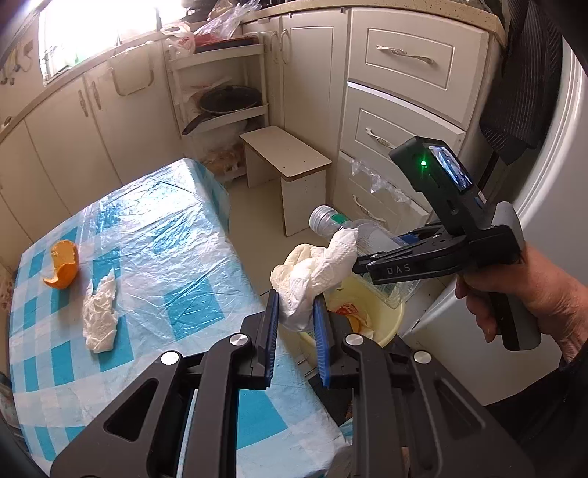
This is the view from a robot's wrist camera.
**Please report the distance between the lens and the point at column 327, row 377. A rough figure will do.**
7 cm

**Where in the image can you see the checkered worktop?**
column 146, row 239

